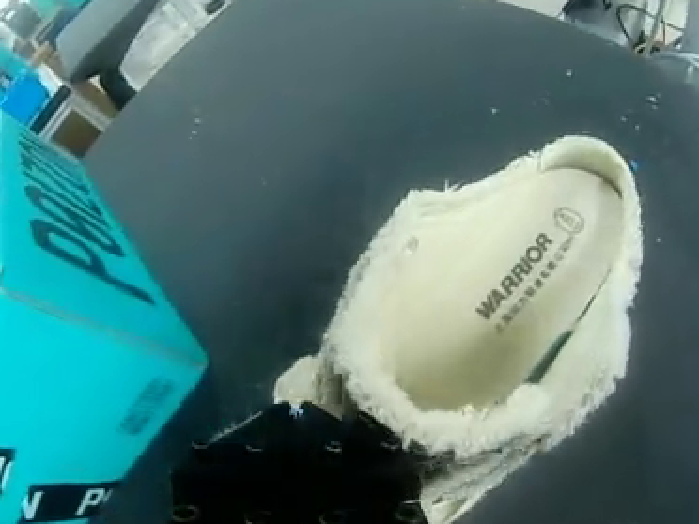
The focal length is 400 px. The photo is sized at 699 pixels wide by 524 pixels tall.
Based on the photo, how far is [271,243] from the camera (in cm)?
26.9

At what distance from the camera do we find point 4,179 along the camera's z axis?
7.31 inches

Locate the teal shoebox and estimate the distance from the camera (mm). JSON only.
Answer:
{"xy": [36, 348], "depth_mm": 138}

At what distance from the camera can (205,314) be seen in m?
0.27

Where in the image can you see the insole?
[506,284]

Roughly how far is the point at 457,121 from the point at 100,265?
0.26m

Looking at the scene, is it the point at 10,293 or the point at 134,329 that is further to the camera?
the point at 134,329

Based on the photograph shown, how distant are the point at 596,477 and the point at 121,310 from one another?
269mm

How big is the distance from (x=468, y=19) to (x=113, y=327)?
35.9 centimetres

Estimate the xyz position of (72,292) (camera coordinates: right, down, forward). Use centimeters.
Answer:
(-13.8, 1.5, 16.3)

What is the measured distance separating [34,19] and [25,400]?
19.130ft

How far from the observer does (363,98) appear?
295mm

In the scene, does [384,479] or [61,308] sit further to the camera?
[61,308]

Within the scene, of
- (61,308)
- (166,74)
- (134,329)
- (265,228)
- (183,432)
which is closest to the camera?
(61,308)

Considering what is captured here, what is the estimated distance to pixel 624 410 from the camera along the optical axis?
0.502ft

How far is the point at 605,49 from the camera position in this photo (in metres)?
0.23

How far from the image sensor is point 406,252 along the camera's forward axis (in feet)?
0.43

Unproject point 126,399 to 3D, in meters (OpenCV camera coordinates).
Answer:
(-0.130, 0.082, 0.198)

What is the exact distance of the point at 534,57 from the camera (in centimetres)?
25.3
